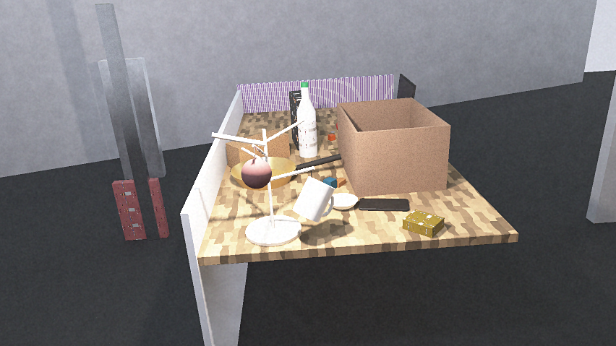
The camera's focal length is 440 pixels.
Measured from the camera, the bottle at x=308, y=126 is 5.7 feet away.
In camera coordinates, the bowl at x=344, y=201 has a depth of 4.6 feet.
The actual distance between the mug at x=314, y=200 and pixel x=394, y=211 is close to 1.0 feet.
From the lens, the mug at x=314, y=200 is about 3.7 feet away.
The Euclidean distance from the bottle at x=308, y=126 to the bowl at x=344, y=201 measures 1.5 feet.
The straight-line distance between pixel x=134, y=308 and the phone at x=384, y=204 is 4.2 feet.
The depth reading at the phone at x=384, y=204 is 4.5 feet.
